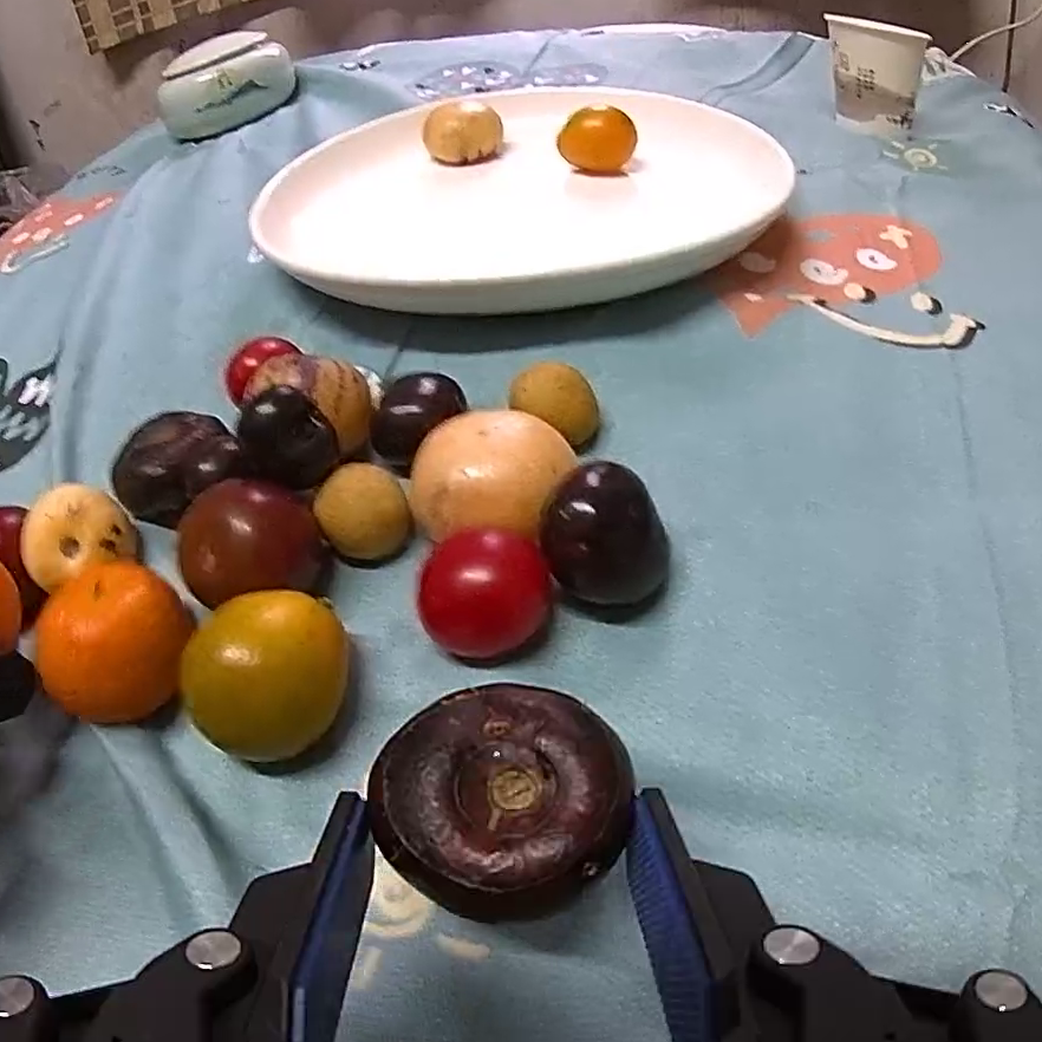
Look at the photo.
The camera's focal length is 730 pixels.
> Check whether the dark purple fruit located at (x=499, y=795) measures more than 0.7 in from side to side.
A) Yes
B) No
A)
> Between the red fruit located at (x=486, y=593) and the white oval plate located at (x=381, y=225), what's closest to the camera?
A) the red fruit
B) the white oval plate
A)
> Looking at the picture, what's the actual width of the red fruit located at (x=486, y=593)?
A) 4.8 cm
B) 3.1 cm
B)
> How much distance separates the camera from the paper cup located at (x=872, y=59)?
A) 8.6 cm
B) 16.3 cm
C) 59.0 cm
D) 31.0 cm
D)
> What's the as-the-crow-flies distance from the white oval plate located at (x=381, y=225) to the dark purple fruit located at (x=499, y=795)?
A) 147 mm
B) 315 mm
B)
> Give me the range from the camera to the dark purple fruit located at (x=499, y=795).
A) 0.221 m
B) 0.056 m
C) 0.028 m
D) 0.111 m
D)
